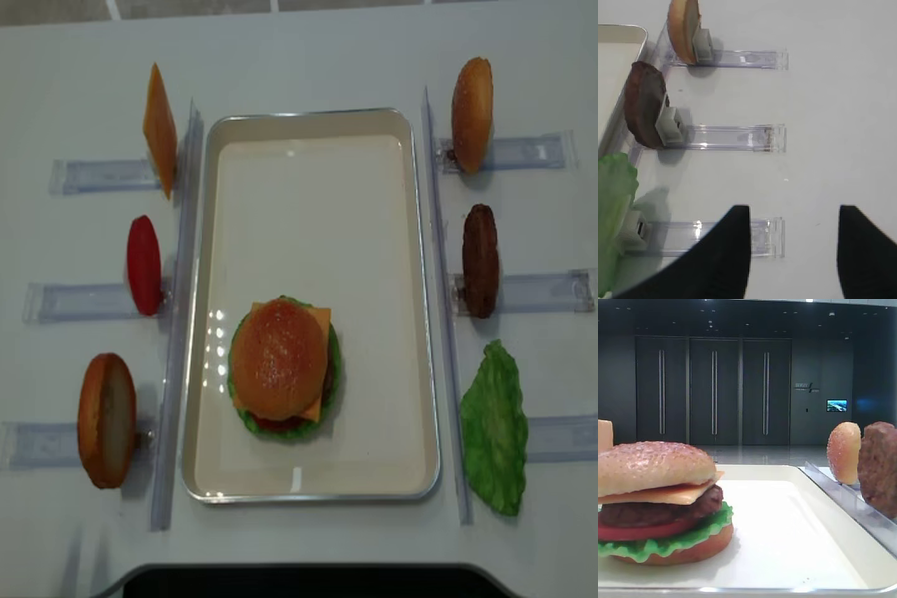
Question: From the wrist camera, does the lettuce leaf at (600, 216) show up left or right of the gripper?
A: right
B: left
Answer: B

Question: How far back from the lens is the lettuce leaf at (600, 216)?
A: 158mm
B: 265mm
Answer: B

